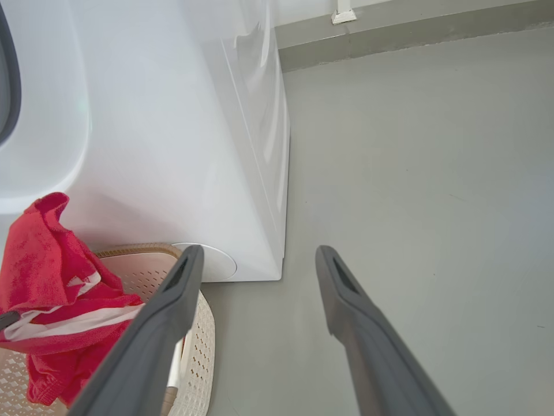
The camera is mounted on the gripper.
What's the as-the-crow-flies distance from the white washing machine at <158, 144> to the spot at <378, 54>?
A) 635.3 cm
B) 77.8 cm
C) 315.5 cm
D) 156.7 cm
B) 77.8 cm
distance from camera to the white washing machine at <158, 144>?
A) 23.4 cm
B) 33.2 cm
A) 23.4 cm
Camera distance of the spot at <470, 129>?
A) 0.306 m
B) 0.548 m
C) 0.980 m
B) 0.548 m
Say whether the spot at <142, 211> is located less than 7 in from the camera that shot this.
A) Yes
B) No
B) No
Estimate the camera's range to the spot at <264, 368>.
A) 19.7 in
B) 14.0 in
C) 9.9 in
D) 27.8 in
B) 14.0 in
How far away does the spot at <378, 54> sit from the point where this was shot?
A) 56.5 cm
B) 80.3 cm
B) 80.3 cm
